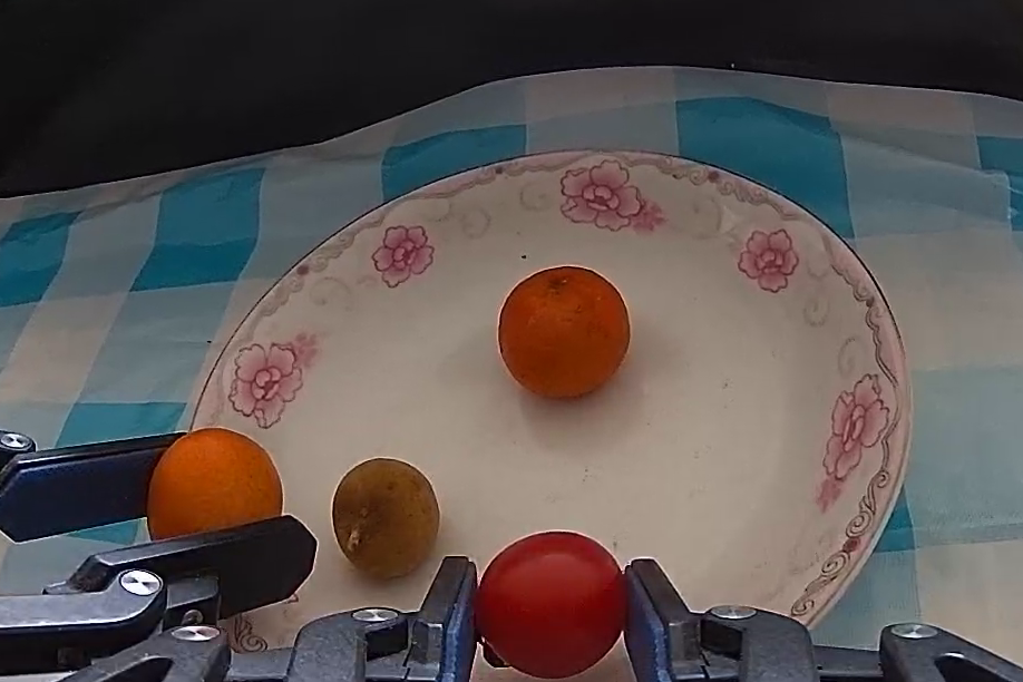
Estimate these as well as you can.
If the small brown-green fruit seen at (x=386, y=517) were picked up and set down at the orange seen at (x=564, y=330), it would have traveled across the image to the right.
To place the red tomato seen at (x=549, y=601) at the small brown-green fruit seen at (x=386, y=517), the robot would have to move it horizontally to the left in the image.
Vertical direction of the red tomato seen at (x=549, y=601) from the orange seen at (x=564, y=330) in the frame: down
